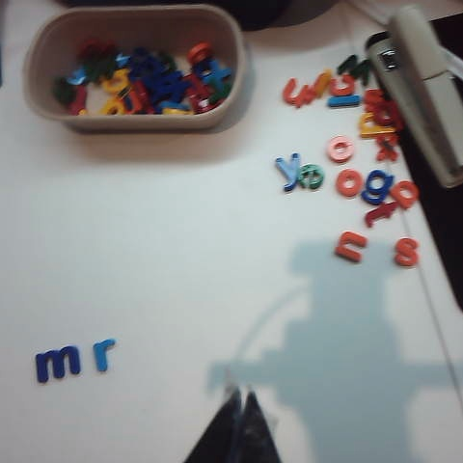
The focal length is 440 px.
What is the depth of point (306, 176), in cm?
39.9
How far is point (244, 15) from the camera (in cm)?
42.3
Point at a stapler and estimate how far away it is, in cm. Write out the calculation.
Position in the image: (408, 60)
Opposite edges: (400, 111), (453, 85)
Apparent span = √((453 - 400)² + (111 - 85)²) = 59 px
Actual span ≈ 5.2 cm
Depth = focal length · actual span / apparent span = 440 · 5.2 / 59 = 38.8 cm
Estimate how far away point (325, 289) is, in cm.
37.1
